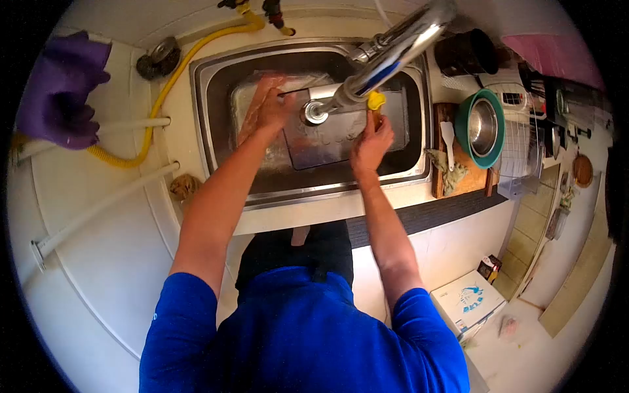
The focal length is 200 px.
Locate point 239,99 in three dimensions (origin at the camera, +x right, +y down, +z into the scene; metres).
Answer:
(-0.260, -0.321, 0.600)

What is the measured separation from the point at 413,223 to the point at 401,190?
1.078 m

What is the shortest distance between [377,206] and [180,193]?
1.666ft

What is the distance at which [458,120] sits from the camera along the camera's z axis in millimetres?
474

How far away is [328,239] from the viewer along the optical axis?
29.41 inches

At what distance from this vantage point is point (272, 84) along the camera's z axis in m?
0.606

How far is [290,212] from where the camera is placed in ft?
1.922

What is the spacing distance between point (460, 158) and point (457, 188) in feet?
0.346

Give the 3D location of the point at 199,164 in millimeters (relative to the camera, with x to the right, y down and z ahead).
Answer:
(-308, -75, 466)

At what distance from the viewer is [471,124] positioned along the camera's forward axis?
0.507 metres

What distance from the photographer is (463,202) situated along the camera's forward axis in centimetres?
141.8

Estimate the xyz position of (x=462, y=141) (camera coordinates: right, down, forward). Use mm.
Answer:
(468, -165, 500)

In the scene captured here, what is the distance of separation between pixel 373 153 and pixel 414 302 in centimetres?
32.8

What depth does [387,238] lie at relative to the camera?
15.33 inches

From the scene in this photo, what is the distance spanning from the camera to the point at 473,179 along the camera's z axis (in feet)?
1.840

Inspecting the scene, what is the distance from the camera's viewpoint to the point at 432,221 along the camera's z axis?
150.0 centimetres
